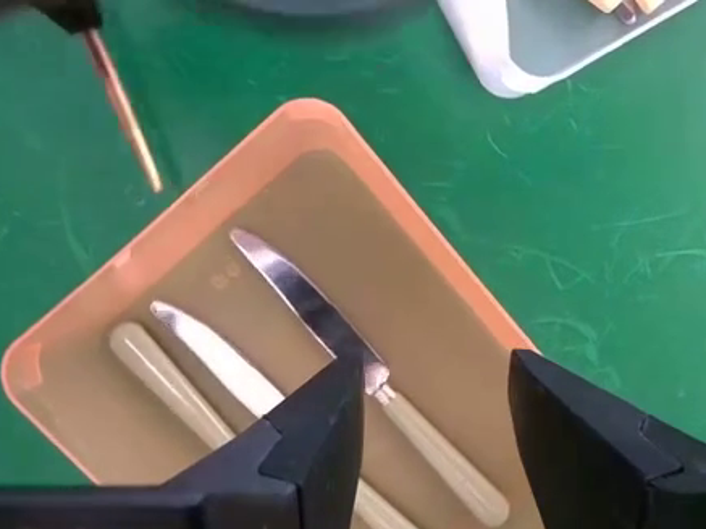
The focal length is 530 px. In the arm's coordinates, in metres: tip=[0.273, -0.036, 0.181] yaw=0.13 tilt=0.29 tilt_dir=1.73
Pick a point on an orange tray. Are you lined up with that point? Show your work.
Orange tray: at (302, 186)
Going straight down, the gripper lands at: (422, 302)
Error right in the picture ≈ -0.065 m
Error up in the picture ≈ 0.063 m
Picture right, in the arm's axes = (cos(yaw), sin(yaw)) = (cos(0.13), sin(0.13)) = (0.992, 0.130)
Picture up, in the arm's axes = (-sin(yaw), cos(yaw)) = (-0.130, 0.992)
Move = error right × picture right + error up × picture up = -0.065 × (0.992, 0.130) + 0.063 × (-0.130, 0.992) = (-0.073, 0.054) m
Target = tip + move = (0.273, -0.036) + (-0.073, 0.054) = (0.200, 0.018) m
Length of the move = √((-0.073)² + 0.054²) = 0.091 m
Lined up (within 0.02 m)? 0.091 ≥ 0.02, so no
